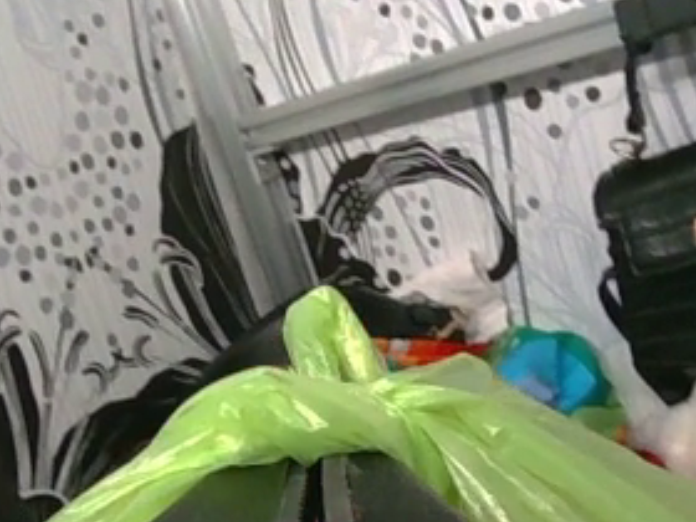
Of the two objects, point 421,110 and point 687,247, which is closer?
point 687,247

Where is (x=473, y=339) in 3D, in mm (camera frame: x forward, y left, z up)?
(785, -101, -63)

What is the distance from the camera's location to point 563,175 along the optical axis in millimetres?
724

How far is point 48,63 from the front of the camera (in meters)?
0.753

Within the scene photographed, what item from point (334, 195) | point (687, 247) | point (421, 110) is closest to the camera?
point (687, 247)

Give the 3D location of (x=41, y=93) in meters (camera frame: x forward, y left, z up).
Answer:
(0.746, 0.239, 0.131)

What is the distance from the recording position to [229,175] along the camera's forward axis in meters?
0.881

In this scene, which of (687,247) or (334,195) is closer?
(687,247)

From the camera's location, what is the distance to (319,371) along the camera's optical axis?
5.08 inches

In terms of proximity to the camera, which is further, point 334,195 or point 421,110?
point 334,195

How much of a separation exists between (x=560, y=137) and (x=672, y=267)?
0.504 ft

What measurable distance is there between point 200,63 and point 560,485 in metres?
0.780

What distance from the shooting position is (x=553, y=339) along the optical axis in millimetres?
745

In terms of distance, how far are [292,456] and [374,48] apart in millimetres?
695

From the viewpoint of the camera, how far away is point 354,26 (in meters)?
0.780

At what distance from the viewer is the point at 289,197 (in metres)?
0.884

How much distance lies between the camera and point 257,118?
851 millimetres

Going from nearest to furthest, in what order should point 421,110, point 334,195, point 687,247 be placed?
1. point 687,247
2. point 421,110
3. point 334,195

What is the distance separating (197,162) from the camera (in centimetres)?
86.9

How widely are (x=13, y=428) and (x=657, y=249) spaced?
468mm

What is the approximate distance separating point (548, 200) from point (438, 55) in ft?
0.448

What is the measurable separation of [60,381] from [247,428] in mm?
662

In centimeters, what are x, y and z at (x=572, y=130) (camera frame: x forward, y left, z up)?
(70.7, -16.2, 9.4)
